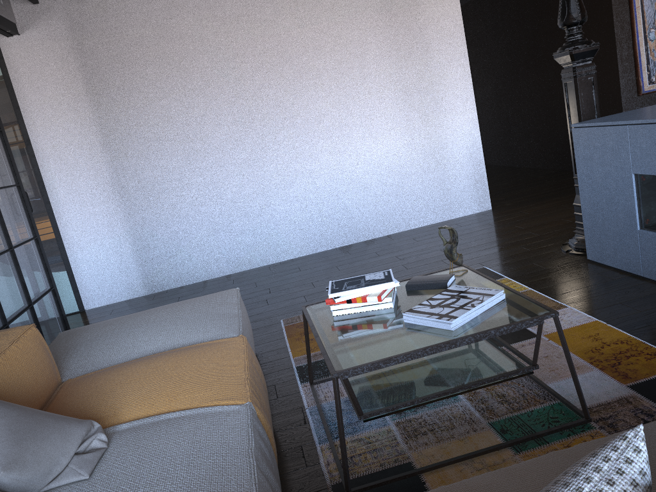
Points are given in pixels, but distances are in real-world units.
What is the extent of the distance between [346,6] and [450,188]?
6.31ft

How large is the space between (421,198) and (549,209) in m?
1.16

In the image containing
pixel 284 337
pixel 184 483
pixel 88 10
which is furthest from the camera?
pixel 88 10

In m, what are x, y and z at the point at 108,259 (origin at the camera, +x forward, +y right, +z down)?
(5.07, -1.96, 0.09)

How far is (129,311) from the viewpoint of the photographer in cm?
473

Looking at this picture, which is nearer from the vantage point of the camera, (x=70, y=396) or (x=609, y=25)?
(x=70, y=396)

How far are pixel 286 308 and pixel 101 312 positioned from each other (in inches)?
77.1

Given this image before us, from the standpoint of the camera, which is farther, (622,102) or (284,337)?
(622,102)

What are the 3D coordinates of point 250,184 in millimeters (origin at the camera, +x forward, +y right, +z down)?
(5164, -708, -595)

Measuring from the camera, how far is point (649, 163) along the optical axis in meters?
2.76

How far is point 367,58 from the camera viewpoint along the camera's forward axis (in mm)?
5139

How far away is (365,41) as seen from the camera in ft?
16.8

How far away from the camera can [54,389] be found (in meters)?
2.24

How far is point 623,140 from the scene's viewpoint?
291cm

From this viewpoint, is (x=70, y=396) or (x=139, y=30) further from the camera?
(x=139, y=30)

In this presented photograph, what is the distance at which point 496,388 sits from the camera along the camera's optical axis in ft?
7.32

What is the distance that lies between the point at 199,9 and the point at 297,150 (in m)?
1.44

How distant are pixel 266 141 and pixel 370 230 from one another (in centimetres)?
128

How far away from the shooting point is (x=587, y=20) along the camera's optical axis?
5.83 m

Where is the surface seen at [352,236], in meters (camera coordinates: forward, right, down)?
(5.41, 0.23, -0.12)

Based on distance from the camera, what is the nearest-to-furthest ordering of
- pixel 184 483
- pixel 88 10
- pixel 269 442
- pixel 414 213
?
pixel 184 483
pixel 269 442
pixel 88 10
pixel 414 213

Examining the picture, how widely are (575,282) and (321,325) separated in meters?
1.74

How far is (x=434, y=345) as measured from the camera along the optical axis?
5.82 ft
